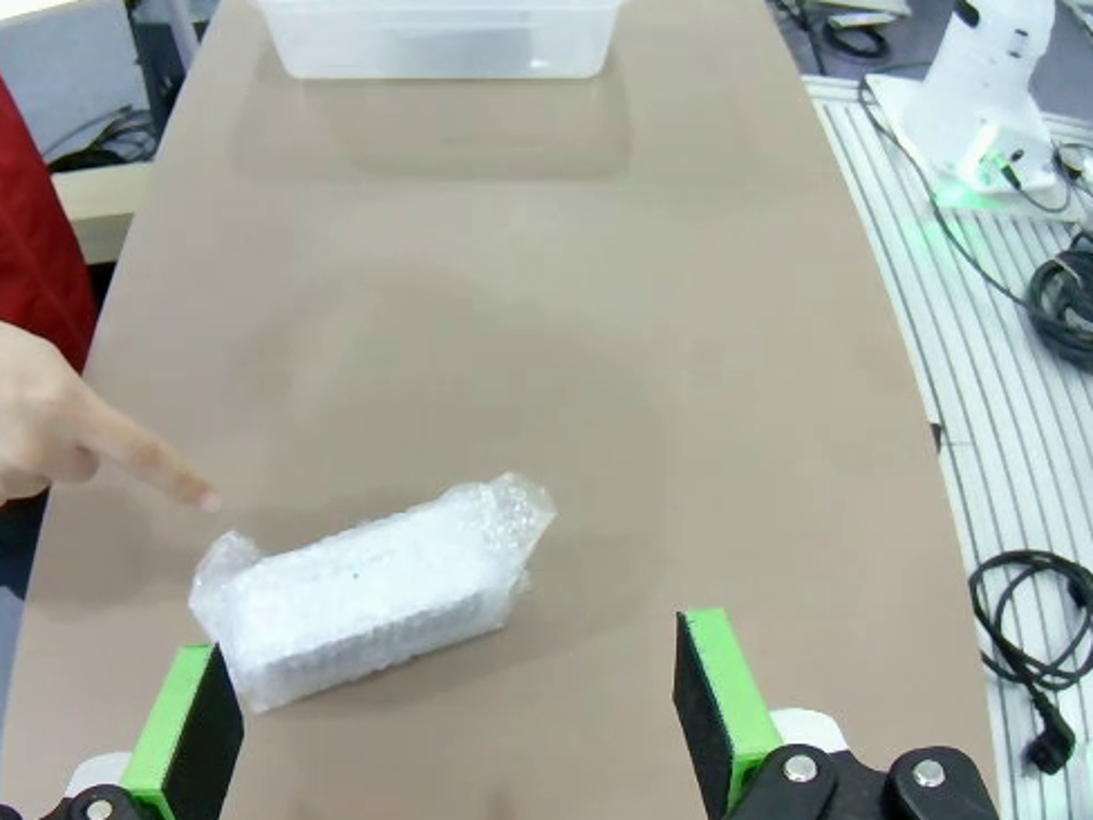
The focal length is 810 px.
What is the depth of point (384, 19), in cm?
62.1
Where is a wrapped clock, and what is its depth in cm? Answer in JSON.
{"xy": [372, 594], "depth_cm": 37.9}
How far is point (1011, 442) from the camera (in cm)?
63.9
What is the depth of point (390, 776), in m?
0.408
